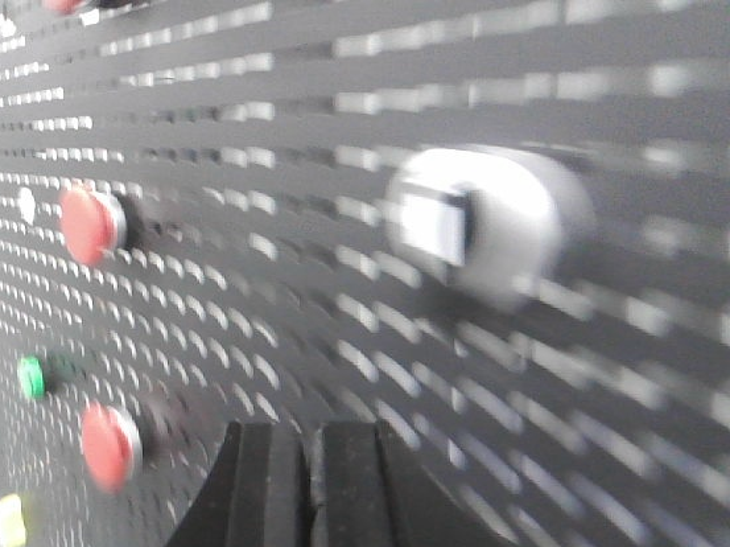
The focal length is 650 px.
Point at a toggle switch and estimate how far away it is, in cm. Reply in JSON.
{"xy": [486, 225], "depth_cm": 15.4}
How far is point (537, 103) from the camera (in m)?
0.148
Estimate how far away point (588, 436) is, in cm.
16.6
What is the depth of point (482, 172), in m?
0.161
